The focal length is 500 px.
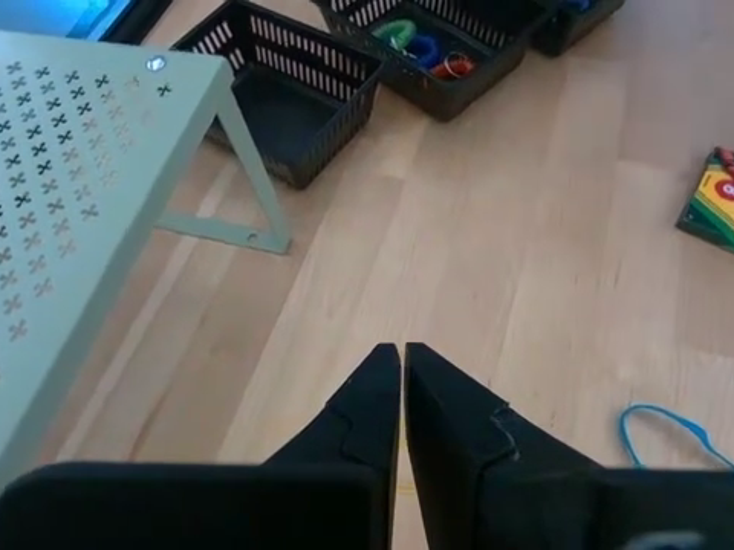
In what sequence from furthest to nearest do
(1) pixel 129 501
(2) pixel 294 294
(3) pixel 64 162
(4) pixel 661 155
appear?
(4) pixel 661 155
(2) pixel 294 294
(3) pixel 64 162
(1) pixel 129 501

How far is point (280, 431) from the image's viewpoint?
288 millimetres

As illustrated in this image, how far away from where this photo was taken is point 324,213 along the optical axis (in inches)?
14.06

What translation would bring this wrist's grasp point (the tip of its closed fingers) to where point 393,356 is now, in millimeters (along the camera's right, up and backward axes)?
(-1, 4, 13)

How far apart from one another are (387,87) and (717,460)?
336 millimetres

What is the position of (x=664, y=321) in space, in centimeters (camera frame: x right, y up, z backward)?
(18.0, -2.8, -30.3)

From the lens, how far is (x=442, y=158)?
1.220 feet

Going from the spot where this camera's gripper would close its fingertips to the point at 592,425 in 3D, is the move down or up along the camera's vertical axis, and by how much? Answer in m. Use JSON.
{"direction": "down", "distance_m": 0.064}

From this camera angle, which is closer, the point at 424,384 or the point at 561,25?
the point at 424,384

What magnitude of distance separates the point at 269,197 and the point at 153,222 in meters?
0.117

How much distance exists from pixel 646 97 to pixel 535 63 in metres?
0.088

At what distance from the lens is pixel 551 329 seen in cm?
30.6

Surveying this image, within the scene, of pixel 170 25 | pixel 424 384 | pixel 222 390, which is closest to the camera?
pixel 424 384

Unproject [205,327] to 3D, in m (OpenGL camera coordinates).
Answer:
(-0.106, -0.035, -0.322)

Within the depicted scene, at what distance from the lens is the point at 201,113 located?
0.673ft

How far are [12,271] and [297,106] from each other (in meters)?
0.280

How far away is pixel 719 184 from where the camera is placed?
0.331 meters

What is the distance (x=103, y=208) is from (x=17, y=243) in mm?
33

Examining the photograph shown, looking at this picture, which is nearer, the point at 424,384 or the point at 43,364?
the point at 424,384

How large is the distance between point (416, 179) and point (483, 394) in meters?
0.299

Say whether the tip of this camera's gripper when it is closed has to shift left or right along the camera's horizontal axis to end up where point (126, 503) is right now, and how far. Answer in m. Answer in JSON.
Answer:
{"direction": "left", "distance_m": 0.024}

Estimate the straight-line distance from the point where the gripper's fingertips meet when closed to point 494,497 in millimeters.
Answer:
55

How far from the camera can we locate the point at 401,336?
31.0 centimetres

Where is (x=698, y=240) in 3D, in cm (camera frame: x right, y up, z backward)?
(21.5, 2.2, -32.6)

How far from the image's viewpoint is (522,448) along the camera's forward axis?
6.2cm

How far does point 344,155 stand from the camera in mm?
381
